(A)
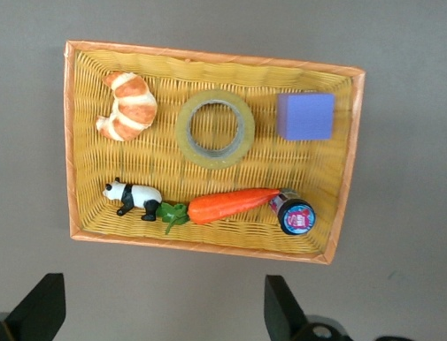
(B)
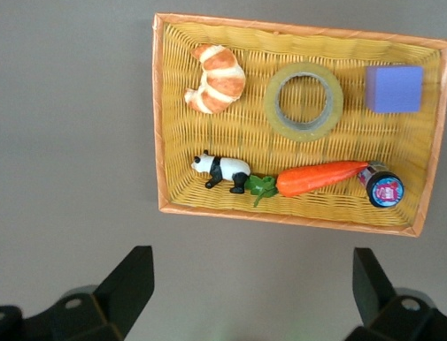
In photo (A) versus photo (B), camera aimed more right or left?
Right

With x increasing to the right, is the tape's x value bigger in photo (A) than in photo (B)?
No

